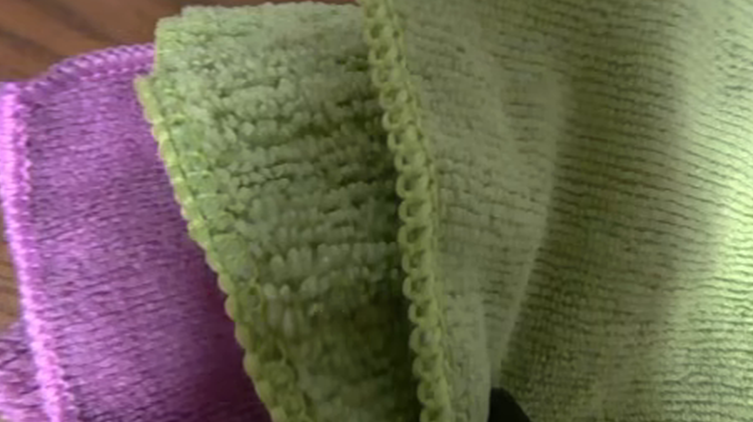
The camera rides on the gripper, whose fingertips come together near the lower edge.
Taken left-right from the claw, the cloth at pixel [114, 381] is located 0.06 meters to the left.
